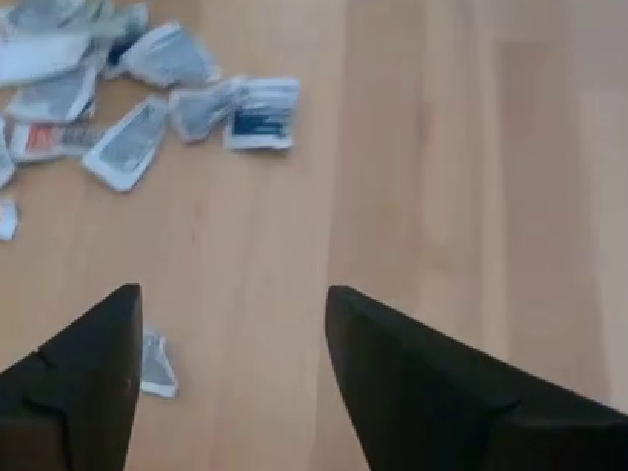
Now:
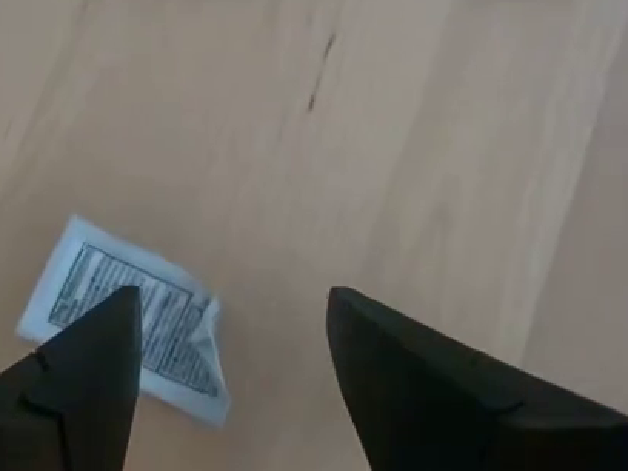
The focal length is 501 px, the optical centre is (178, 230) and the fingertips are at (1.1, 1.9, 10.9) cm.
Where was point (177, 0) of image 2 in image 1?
[121, 205]
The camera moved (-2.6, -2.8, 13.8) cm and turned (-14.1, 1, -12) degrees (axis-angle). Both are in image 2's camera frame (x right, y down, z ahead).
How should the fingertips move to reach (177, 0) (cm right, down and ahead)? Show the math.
In image 1: (121, 205)
Lens distortion: small
Without the rotation = (121, 205) rotated by (14.1, -1, 12) degrees = (129, 65)
Disparity in y = 65 - 0 = 65 px
Pixels from centre = 65 - 230 = -165 px
Depth = (focal length * move down - pixels from centre * move ahead) / disparity = (501 * (-2.8) - (-165) * 13.8) / 65 = (-1402.8 - (-2277)) / 65 = 874.2 / 65 = 13.4 cm
Right of the camera = (x - centre x) * depth / focal length = (177 - 178) * 13.4 / 501 = 0.0 cm
Down from the camera = (y - centre y) * depth / focal length = (0 - 230) * 13.4 / 501 = -6.2 cm
Offset = (right, down, depth) - fingertips = (0.0, -6.2, 13.4) - (1.1, 1.9, 10.9) = (-1.1, -8.1, 2.5) cm
Would closing now pinch that exact spot? no
